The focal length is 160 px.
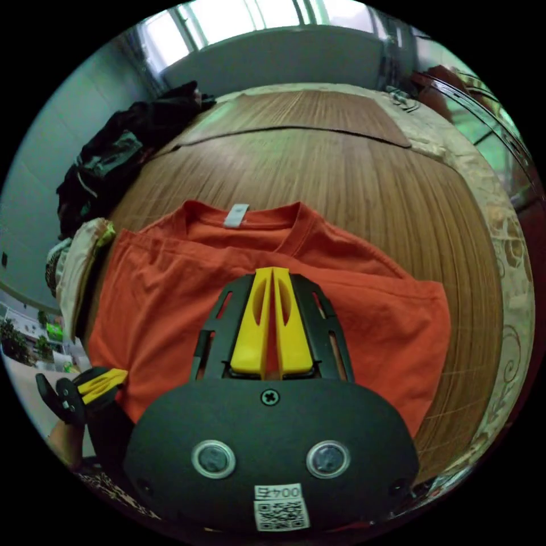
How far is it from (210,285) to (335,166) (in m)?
0.369

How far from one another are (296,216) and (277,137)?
1.114 feet

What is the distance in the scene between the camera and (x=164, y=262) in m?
0.280

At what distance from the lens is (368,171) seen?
28.2 cm

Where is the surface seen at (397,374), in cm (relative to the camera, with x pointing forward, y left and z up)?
(14.7, -16.5, -12.9)

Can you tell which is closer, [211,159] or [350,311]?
[350,311]

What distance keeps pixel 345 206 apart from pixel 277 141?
302mm

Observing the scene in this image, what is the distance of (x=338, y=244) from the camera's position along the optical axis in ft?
0.741

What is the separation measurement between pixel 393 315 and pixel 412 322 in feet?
0.106

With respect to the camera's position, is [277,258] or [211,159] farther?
[211,159]

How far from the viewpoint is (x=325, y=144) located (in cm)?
32.9

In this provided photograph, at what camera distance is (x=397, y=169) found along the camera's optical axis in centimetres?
27.4

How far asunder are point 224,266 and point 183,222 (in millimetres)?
164

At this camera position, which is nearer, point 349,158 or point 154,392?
point 154,392

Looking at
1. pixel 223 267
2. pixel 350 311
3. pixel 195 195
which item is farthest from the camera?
pixel 195 195

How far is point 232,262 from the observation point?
0.242m

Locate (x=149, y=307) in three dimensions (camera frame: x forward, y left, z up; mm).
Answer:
(257, 245, -61)

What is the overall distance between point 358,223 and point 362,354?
0.211 meters

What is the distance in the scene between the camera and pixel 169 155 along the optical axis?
494 millimetres

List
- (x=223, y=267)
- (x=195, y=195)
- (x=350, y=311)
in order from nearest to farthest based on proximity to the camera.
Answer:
(x=350, y=311), (x=223, y=267), (x=195, y=195)

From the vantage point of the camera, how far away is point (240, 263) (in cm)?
23.8

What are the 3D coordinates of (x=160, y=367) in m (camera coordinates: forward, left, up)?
(0.216, 0.203, -0.163)

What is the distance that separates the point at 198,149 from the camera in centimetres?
44.1
